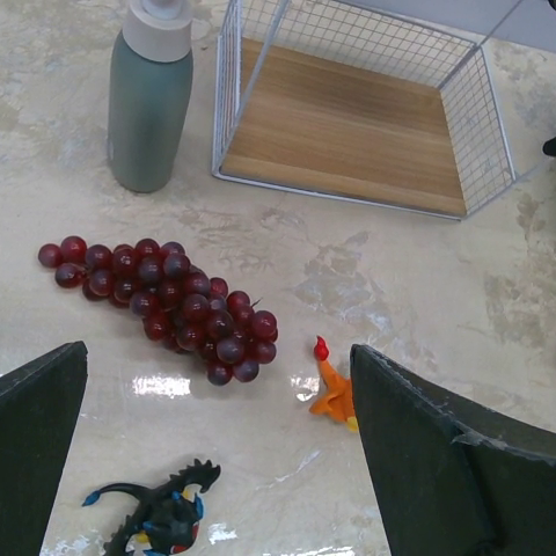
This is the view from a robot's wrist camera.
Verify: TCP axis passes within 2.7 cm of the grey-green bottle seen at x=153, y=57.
No

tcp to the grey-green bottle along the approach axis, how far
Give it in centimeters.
23.0 cm

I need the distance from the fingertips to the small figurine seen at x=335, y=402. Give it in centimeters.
25.5 cm

